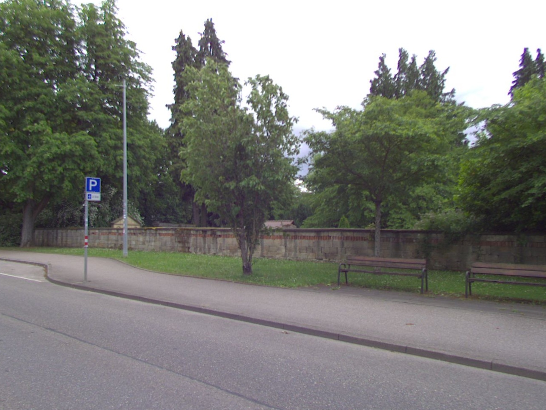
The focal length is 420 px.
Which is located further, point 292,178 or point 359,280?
point 292,178

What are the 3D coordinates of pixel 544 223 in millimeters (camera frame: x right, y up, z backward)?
(8395, -558, -14015)

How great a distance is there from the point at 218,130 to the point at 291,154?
121 inches

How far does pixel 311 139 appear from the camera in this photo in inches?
483

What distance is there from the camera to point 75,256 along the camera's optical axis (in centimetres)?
2084

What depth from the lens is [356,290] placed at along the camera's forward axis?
1070cm

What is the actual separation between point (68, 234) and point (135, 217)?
5315mm

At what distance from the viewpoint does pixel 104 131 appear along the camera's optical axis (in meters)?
28.3

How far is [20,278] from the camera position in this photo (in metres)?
13.2

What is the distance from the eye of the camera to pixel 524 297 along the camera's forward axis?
9.93 m

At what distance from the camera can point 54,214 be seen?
28.4 meters

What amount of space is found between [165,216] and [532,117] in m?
52.4

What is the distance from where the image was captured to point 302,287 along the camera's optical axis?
10.9m

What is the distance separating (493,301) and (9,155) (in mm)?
26014

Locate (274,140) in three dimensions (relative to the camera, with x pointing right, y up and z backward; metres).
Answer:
(0.03, 1.84, -12.52)

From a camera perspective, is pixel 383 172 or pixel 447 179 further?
pixel 447 179

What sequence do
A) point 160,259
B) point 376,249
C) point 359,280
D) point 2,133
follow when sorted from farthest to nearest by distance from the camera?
1. point 2,133
2. point 160,259
3. point 376,249
4. point 359,280

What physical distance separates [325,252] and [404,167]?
215 inches

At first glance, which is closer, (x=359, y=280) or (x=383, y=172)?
(x=359, y=280)

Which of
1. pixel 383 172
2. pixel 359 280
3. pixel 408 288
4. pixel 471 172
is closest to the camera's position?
pixel 408 288

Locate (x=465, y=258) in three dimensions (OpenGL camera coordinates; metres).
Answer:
(6.34, -1.73, -14.65)

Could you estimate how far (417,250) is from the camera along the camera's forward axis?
1533 cm

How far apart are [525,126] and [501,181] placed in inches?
80.0
